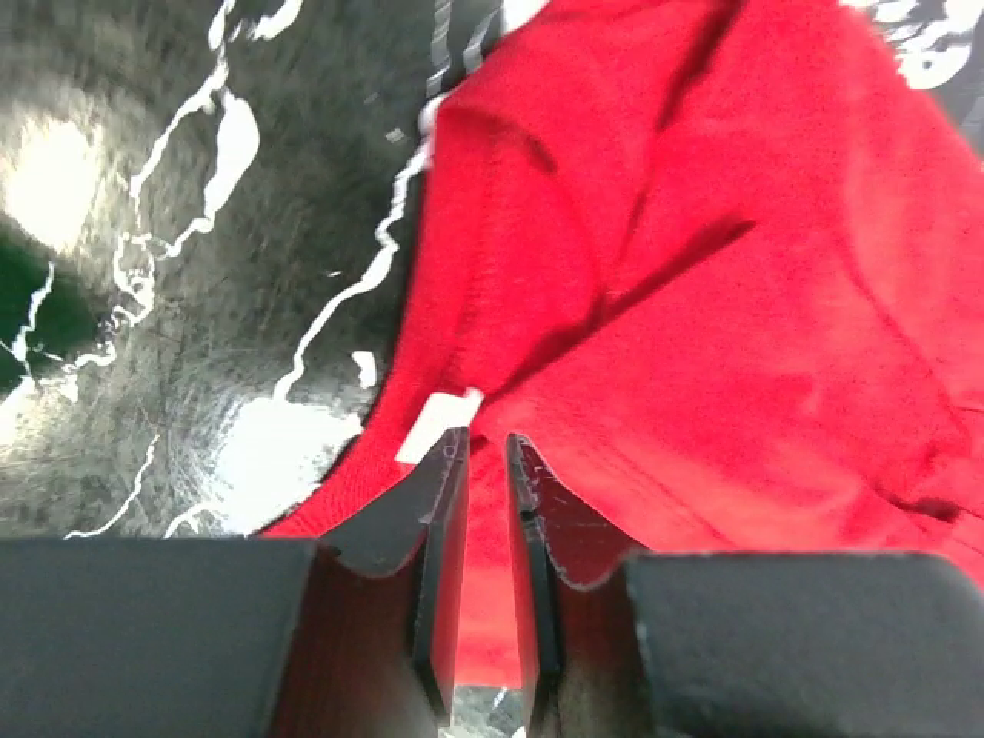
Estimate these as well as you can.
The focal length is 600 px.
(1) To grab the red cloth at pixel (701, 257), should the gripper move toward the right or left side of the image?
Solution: right
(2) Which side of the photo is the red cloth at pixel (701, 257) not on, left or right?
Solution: left
